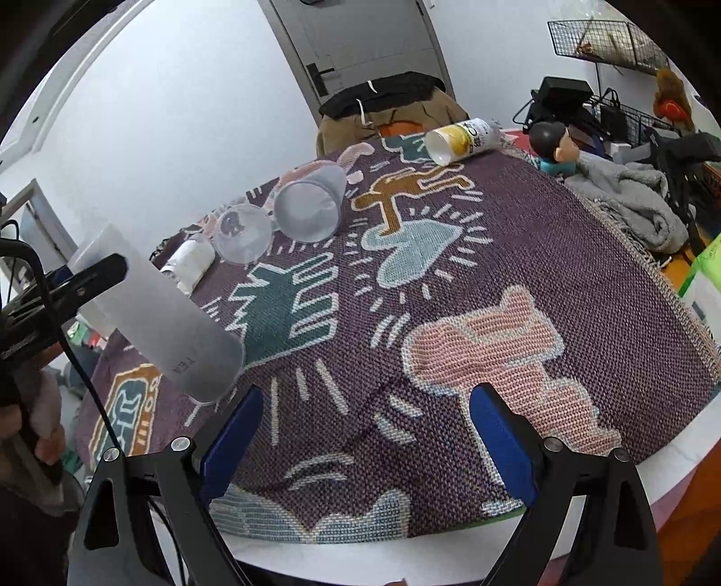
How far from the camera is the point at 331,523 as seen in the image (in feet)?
0.428

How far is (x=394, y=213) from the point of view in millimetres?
333

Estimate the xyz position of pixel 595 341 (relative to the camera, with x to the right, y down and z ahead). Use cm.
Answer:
(16.3, 2.2, 14.6)

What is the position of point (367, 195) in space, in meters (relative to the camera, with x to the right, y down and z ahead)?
(0.004, -0.173, 0.395)

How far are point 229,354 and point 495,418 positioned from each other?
0.231 m

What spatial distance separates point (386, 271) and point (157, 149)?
83.19 inches

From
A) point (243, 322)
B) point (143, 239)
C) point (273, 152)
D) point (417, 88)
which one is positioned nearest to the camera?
point (243, 322)

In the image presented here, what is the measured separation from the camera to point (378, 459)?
151 mm

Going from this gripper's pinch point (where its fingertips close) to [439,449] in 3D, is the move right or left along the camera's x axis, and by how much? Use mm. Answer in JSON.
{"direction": "right", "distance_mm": 42}

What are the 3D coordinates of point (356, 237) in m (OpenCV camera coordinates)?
(-0.010, -0.087, 0.324)

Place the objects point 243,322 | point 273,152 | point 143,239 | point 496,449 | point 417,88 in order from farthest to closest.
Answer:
1. point 143,239
2. point 273,152
3. point 417,88
4. point 243,322
5. point 496,449

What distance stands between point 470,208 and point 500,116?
1.147m

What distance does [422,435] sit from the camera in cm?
15.1

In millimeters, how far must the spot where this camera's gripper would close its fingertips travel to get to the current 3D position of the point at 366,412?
53

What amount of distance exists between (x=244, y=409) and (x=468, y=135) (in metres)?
0.452

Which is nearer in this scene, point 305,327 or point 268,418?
point 268,418

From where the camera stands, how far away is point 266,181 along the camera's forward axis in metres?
1.668

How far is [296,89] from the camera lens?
1.240 meters

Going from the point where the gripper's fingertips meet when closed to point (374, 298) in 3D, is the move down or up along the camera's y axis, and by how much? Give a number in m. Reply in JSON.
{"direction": "up", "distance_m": 0.047}

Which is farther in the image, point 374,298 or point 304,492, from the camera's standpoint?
point 374,298

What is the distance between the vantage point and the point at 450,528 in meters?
0.111

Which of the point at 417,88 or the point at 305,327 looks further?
the point at 417,88

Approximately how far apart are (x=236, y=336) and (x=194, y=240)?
24.1 cm

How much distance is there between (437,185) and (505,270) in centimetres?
20.2

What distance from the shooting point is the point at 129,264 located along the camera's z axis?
0.150m

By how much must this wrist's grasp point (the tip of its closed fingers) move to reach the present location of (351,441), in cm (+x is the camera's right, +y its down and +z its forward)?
(-0.9, 4.7, 3.5)

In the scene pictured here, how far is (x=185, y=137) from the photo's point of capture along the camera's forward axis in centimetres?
130.7
